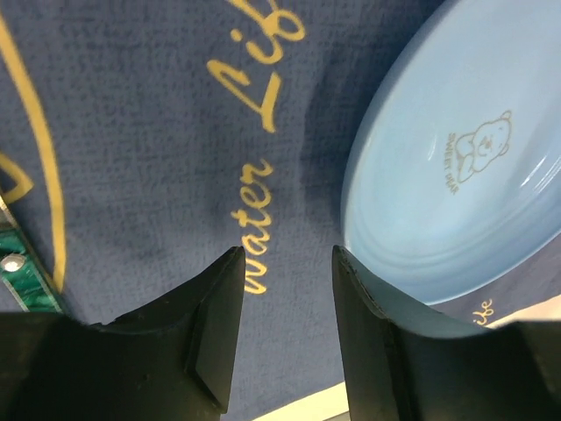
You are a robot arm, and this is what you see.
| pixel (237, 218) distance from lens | 15.5 cm |
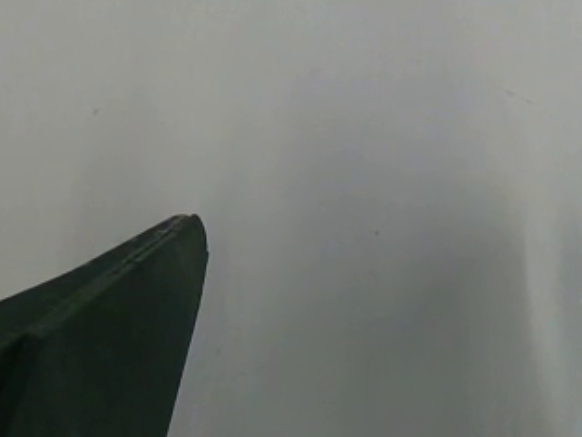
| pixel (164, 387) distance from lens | 13.6 cm |
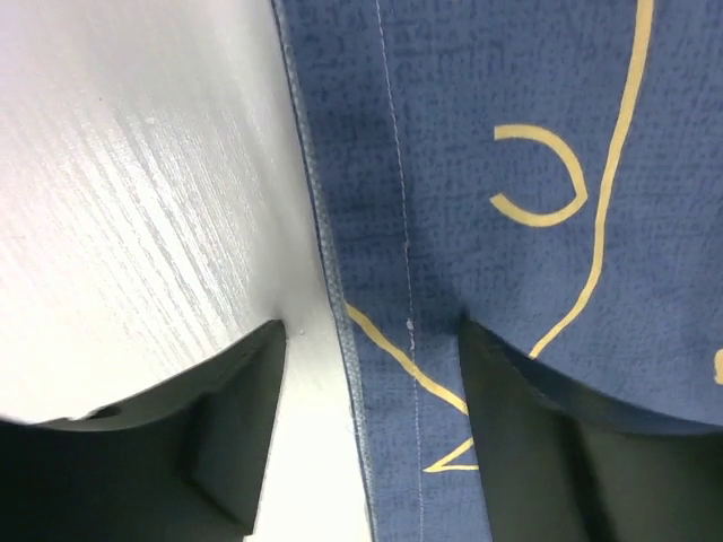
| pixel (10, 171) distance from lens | 11.2 cm |
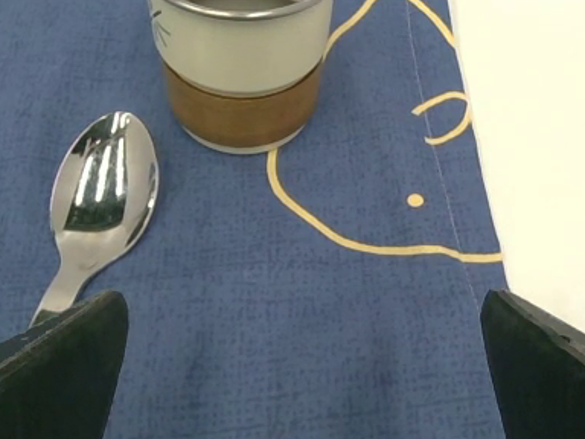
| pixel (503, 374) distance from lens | 13.5 cm |
